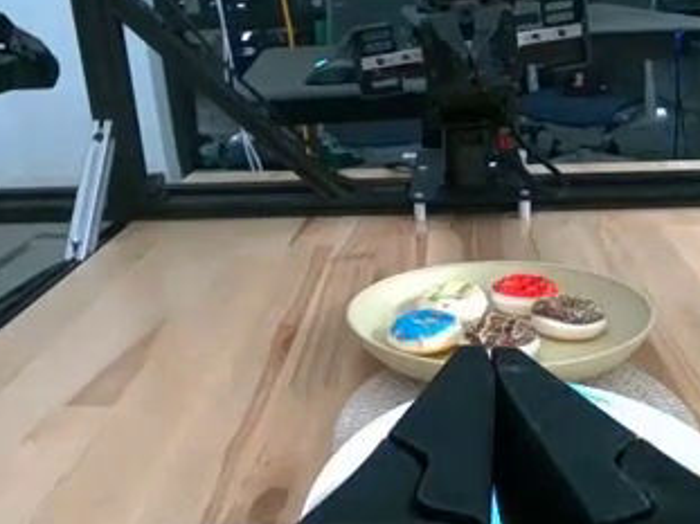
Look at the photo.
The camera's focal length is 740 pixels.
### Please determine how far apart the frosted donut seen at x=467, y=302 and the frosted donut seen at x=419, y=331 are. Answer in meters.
About 0.061 meters

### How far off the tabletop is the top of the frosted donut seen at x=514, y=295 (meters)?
About 0.023 meters

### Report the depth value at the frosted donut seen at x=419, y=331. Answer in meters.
About 0.463 meters

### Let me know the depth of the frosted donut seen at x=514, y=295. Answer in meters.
About 0.519 meters

